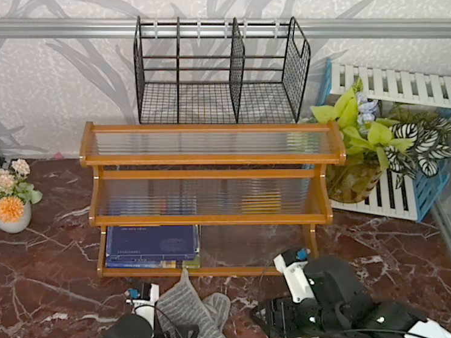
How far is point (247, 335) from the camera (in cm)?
91.1
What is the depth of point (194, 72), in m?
1.073
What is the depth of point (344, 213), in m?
1.115
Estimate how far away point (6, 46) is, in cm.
101.1
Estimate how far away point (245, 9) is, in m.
0.956
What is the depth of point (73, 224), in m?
1.093
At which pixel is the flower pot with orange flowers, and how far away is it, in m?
(8, 197), 0.993 m
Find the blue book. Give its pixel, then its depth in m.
(177, 247), 0.995 m
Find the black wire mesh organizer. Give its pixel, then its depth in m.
(188, 72), 1.073 m
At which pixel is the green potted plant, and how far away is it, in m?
(376, 143), 0.927 m
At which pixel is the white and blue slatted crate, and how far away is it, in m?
(445, 96), 0.975 m
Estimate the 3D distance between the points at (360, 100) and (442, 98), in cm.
19.7
